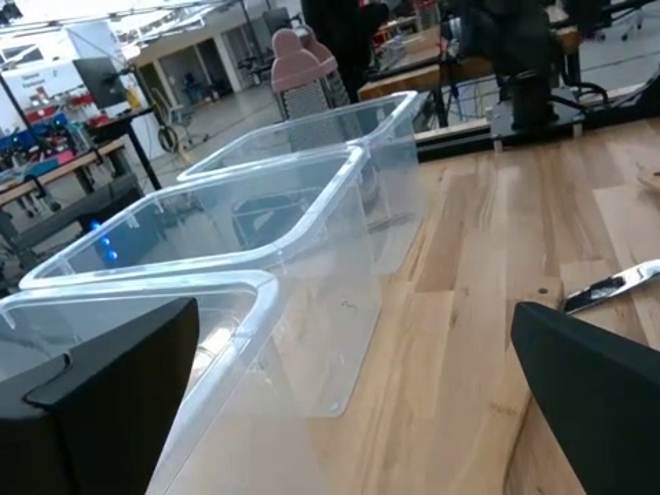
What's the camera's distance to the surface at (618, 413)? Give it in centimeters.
7.6
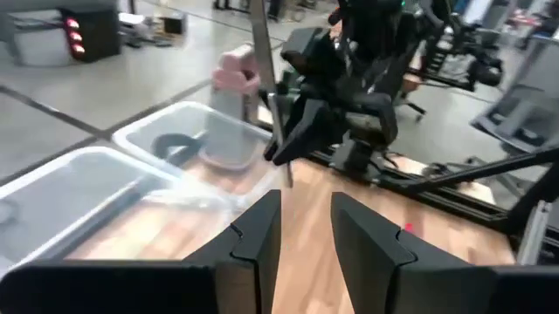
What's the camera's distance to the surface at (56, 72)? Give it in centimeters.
271.3
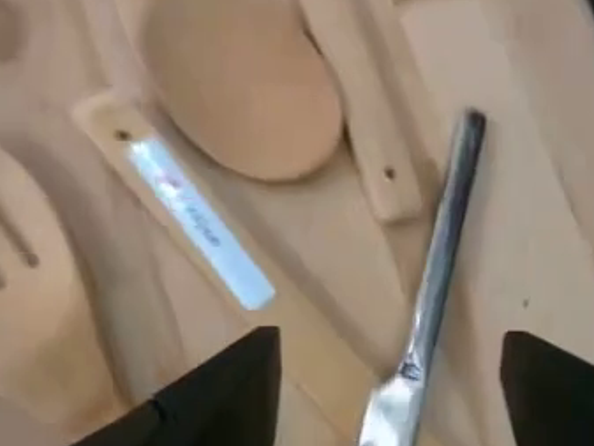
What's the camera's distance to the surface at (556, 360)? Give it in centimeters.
8.5
